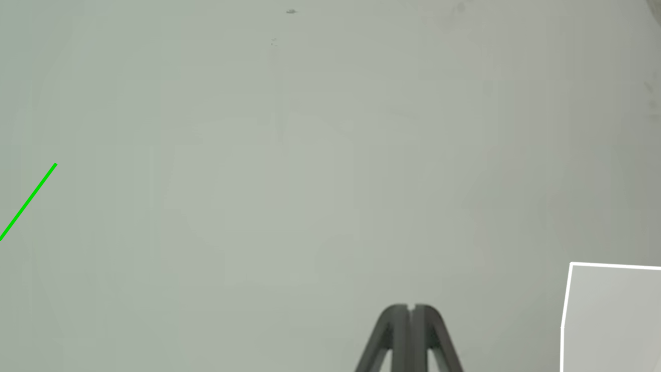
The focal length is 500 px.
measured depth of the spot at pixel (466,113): 53.7 cm
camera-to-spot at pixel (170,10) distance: 54.5 cm
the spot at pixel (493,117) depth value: 53.4 cm
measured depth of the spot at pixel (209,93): 56.4 cm
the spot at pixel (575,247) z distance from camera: 56.3 cm
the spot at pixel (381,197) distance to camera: 57.4 cm
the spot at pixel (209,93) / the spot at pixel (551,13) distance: 35.8 cm
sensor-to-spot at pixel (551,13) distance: 50.0 cm
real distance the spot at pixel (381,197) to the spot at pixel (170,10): 27.6 cm
